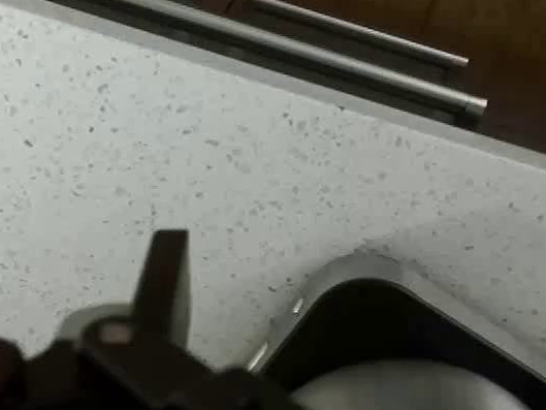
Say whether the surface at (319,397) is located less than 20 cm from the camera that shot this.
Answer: nope
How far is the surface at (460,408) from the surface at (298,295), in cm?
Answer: 9 cm
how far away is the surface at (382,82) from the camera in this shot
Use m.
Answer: 0.41 m
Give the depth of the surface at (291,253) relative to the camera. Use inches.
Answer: 15 in
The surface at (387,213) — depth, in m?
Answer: 0.36 m
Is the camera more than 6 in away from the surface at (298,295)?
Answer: yep
